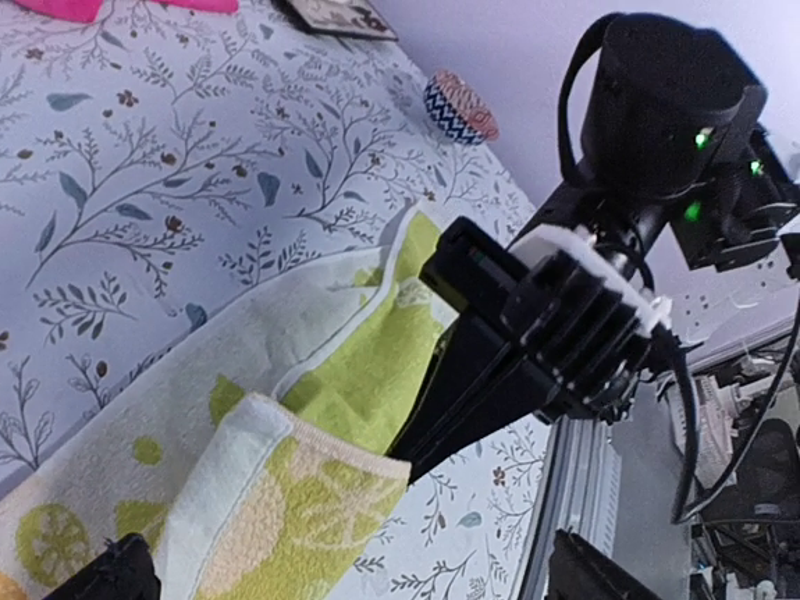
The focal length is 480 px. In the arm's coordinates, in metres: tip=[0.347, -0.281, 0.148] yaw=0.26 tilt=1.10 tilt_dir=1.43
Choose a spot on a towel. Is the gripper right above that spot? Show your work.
Towel: at (258, 499)
Spot straight below the gripper: (217, 562)
Offset right in the image ≈ 0.008 m
Offset up in the image ≈ 0.023 m
Image right, in the arm's axes = (cos(yaw), sin(yaw)) = (cos(0.26), sin(0.26)) = (0.966, 0.257)
Image up, in the arm's axes = (-sin(yaw), cos(yaw)) = (-0.257, 0.966)
Move = offset right * image right + offset up * image up = 0.008 * (0.966, 0.257) + 0.023 * (-0.257, 0.966) = (0.002, 0.024) m
Goal = tip + move = (0.347, -0.281) + (0.002, 0.024) = (0.349, -0.257) m
Length of the move = sqrt(0.002^2 + 0.024^2) = 0.024 m
Lined up (within 0.02 m)? 0.024 >= 0.02, so no
